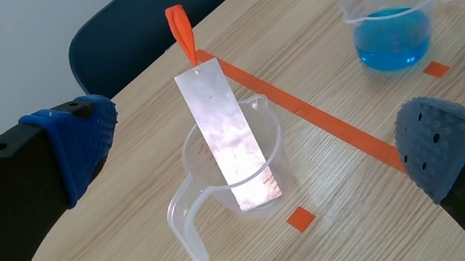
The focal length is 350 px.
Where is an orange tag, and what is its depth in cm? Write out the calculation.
Position in the image: (179, 24)
Edge pixels: (173, 6), (193, 65)
Apparent size = sqrt((193 - 173)^2 + (65 - 6)^2) = 62 px
Physical size ≈ 5.6 cm
Distance = focal length * physical size / apparent size = 350 * 5.6 / 62 = 31.6 cm
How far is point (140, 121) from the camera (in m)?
0.519
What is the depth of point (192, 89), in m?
0.329
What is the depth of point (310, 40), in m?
0.482
